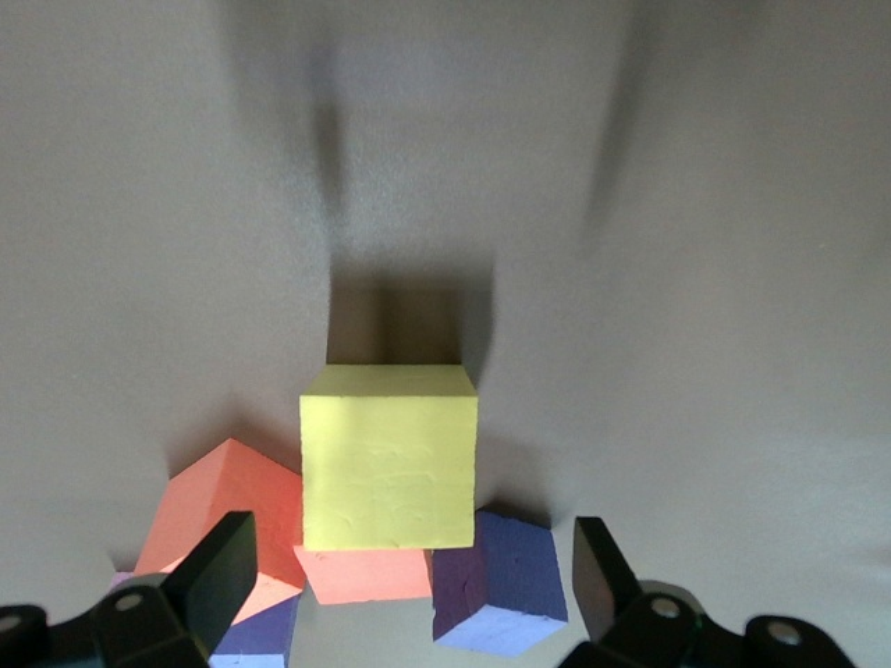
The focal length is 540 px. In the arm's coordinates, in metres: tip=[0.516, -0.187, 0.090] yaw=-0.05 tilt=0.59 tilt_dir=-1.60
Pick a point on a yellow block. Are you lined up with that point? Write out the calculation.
Yellow block: pixel (387, 432)
Where the gripper would land: (418, 441)
Error right in the picture ≈ -0.011 m
Error up in the picture ≈ 0.003 m
Picture right, in the arm's axes = (cos(yaw), sin(yaw)) = (cos(-0.05), sin(-0.05)) = (0.999, -0.050)
Picture up, in the arm's axes = (-sin(yaw), cos(yaw)) = (0.050, 0.999)
Move = error right × picture right + error up × picture up = -0.011 × (0.999, -0.050) + 0.003 × (0.050, 0.999) = (-0.011, 0.004) m
Target = tip + move = (0.516, -0.187) + (-0.011, 0.004) = (0.505, -0.183) m
Length of the move = √((-0.011)² + 0.004²) = 0.012 m
Lined up (within 0.02 m)? 0.012 < 0.02, so yes
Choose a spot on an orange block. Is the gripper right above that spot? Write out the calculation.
Orange block: pixel (344, 576)
Where the gripper would land: (418, 441)
Error right in the picture ≈ -0.042 m
Error up in the picture ≈ -0.102 m
Picture right, in the arm's axes = (cos(yaw), sin(yaw)) = (cos(-0.05), sin(-0.05)) = (0.999, -0.050)
Picture up, in the arm's axes = (-sin(yaw), cos(yaw)) = (0.050, 0.999)
Move = error right × picture right + error up × picture up = -0.042 × (0.999, -0.050) + (-0.102) × (0.050, 0.999) = (-0.047, -0.100) m
Target = tip + move = (0.516, -0.187) + (-0.047, -0.100) = (0.469, -0.287) m
Length of the move = √((-0.047)² + (-0.100)²) = 0.110 m
Lined up (within 0.02 m)? 0.110 ≥ 0.02, so no
